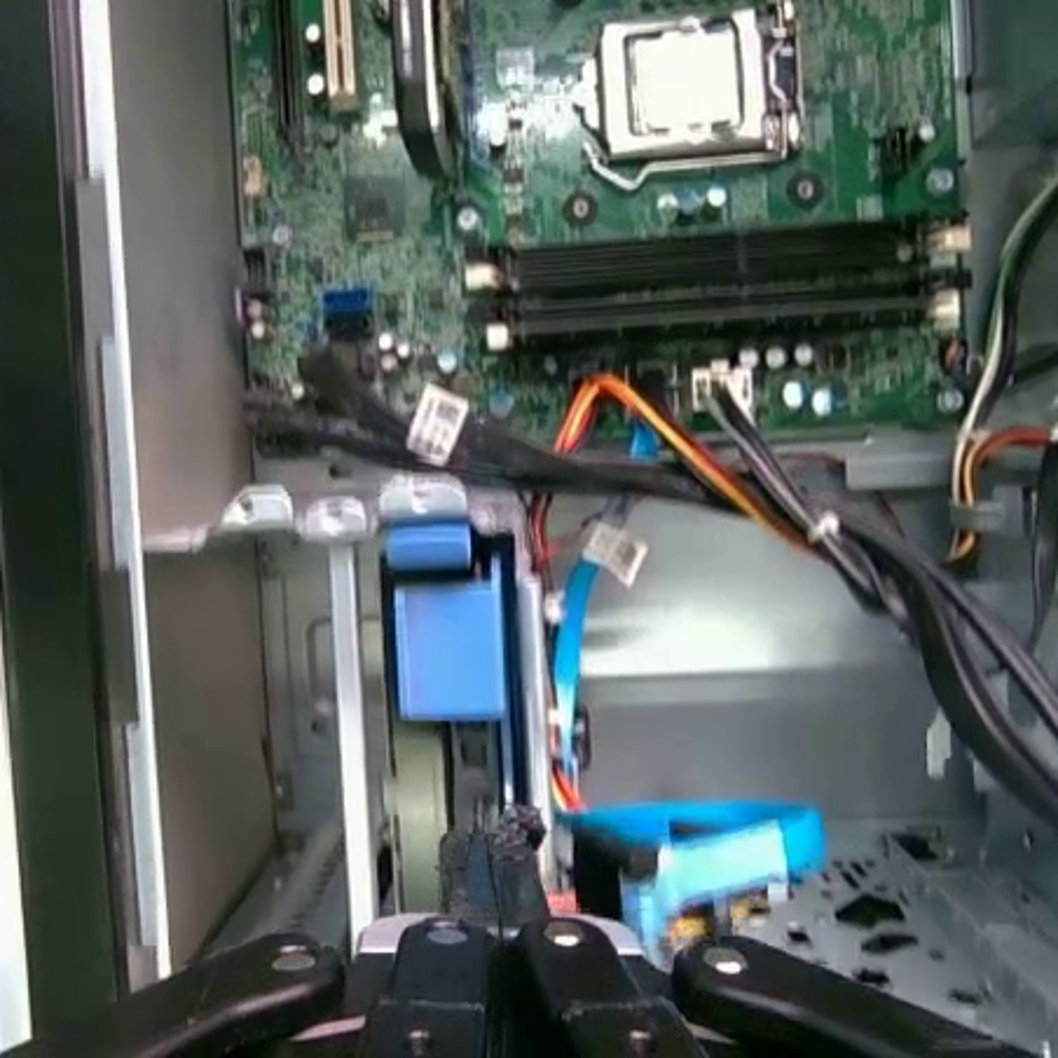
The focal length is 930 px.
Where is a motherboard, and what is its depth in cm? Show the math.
Position in the image: (541, 162)
Edges: (239, 186), (960, 186)
Size in pixels = 960 - 239 = 721 px
Real size ≈ 24.3 cm
Depth = focal length × real size / size in pixels = 930 × 24.3 / 721 = 31.3 cm
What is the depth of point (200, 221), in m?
0.294
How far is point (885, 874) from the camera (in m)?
0.305
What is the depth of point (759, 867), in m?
0.149
